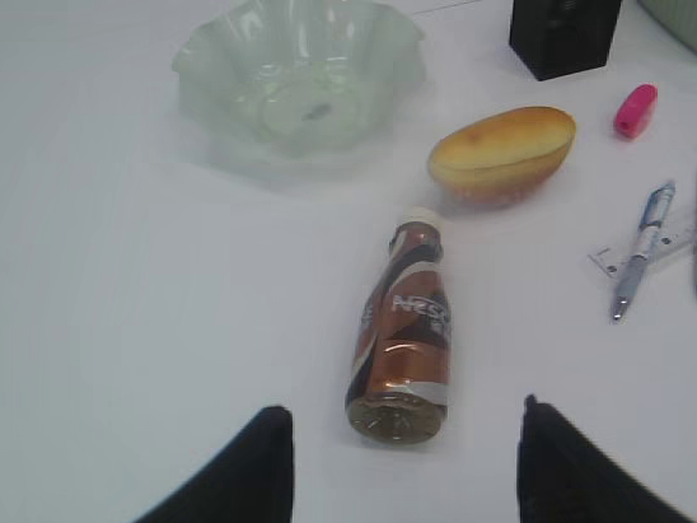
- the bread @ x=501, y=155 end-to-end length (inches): 4
